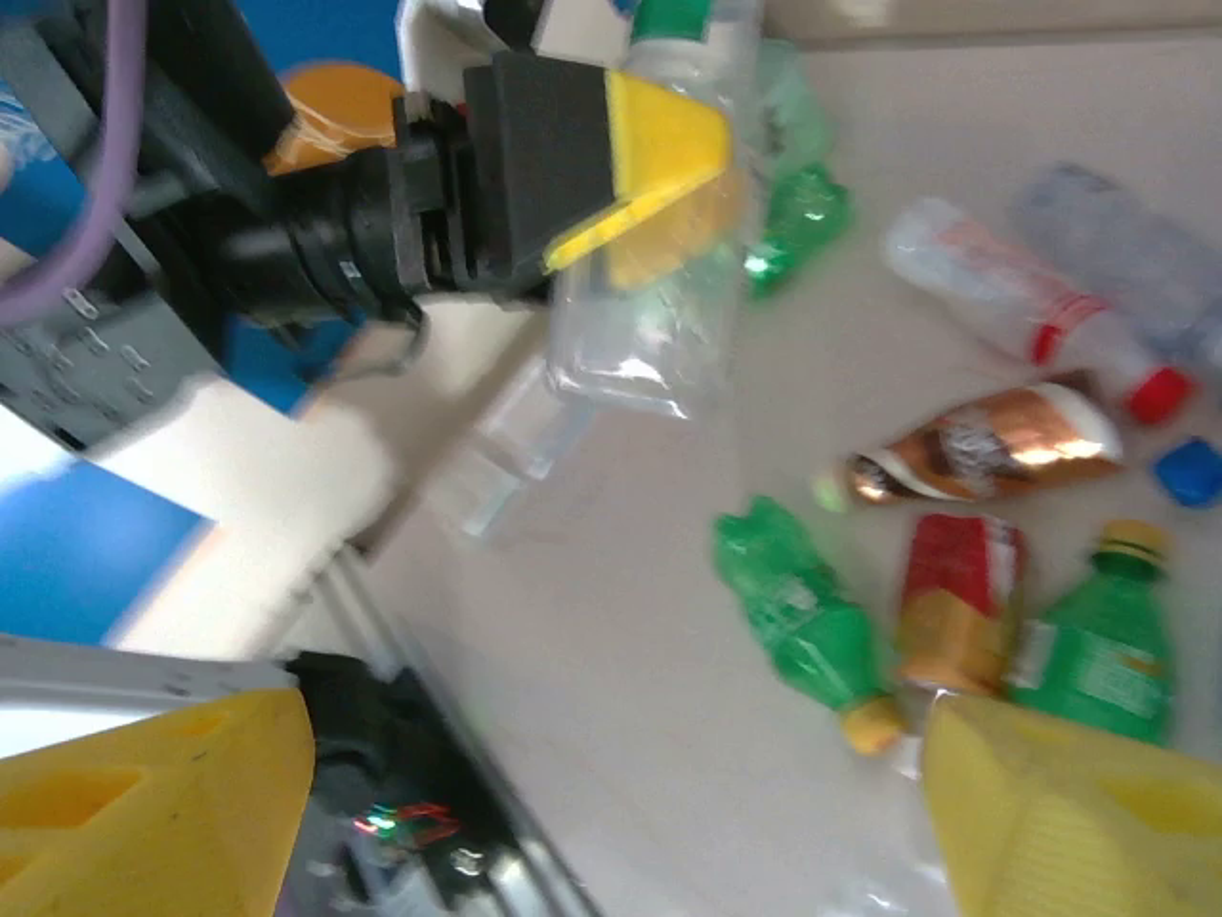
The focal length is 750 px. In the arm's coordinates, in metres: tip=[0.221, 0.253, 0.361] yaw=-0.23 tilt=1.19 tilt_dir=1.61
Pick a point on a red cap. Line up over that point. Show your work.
Red cap: at (1158, 396)
Going straight down, the gripper lands: below the image
Gap right in the image ≈ 0.125 m
Gap up in the image ≈ 0.231 m
Image right, in the arm's axes = (cos(yaw), sin(yaw)) = (cos(-0.23), sin(-0.23)) = (0.974, -0.228)
Image up, in the arm's axes = (-sin(yaw), cos(yaw)) = (0.228, 0.974)
Move = gap right × image right + gap up × image up = 0.125 × (0.974, -0.228) + 0.231 × (0.228, 0.974) = (0.174, 0.196) m
New position = tip + move = (0.221, 0.253) + (0.174, 0.196) = (0.395, 0.449) m
Distance to move = √(0.174² + 0.196²) = 0.262 m
Lined up before moving (within 0.02 m)? 0.262 ≥ 0.02, so no
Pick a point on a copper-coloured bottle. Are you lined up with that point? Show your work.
Copper-coloured bottle: at (993, 451)
Going straight down, the gripper lands: below the image
Gap right in the image ≈ 0.044 m
Gap up in the image ≈ 0.213 m
Image right, in the arm's axes = (cos(yaw), sin(yaw)) = (cos(-0.23), sin(-0.23)) = (0.974, -0.228)
Image up, in the arm's axes = (-sin(yaw), cos(yaw)) = (0.228, 0.974)
Move = gap right × image right + gap up × image up = 0.044 × (0.974, -0.228) + 0.213 × (0.228, 0.974) = (0.091, 0.197) m
New position = tip + move = (0.221, 0.253) + (0.091, 0.197) = (0.312, 0.450) m
Distance to move = √(0.091² + 0.197²) = 0.217 m
Lined up (within 0.02 m)? 0.217 ≥ 0.02, so no
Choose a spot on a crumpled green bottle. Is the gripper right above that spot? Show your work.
Crumpled green bottle: at (804, 619)
Going straight down, the gripper lands: below the image
Gap right in the image ≈ -0.071 m
Gap up in the image ≈ 0.144 m
Image right, in the arm's axes = (cos(yaw), sin(yaw)) = (cos(-0.23), sin(-0.23)) = (0.974, -0.228)
Image up, in the arm's axes = (-sin(yaw), cos(yaw)) = (0.228, 0.974)
Move = gap right × image right + gap up × image up = -0.071 × (0.974, -0.228) + 0.144 × (0.228, 0.974) = (-0.036, 0.156) m
New position = tip + move = (0.221, 0.253) + (-0.036, 0.156) = (0.185, 0.409) m
Distance to move = √((-0.036)² + 0.156²) = 0.160 m
Lined up (within 0.02 m)? 0.160 ≥ 0.02, so no
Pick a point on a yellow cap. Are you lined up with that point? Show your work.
Yellow cap: at (1133, 541)
Going straight down, the gripper lands: below the image
Gap right in the image ≈ 0.085 m
Gap up in the image ≈ 0.150 m
Image right, in the arm's axes = (cos(yaw), sin(yaw)) = (cos(-0.23), sin(-0.23)) = (0.974, -0.228)
Image up, in the arm's axes = (-sin(yaw), cos(yaw)) = (0.228, 0.974)
Move = gap right × image right + gap up × image up = 0.085 × (0.974, -0.228) + 0.150 × (0.228, 0.974) = (0.117, 0.127) m
New position = tip + move = (0.221, 0.253) + (0.117, 0.127) = (0.338, 0.380) m
Distance to move = √(0.117² + 0.127²) = 0.173 m
Lined up (within 0.02 m)? 0.173 ≥ 0.02, so no
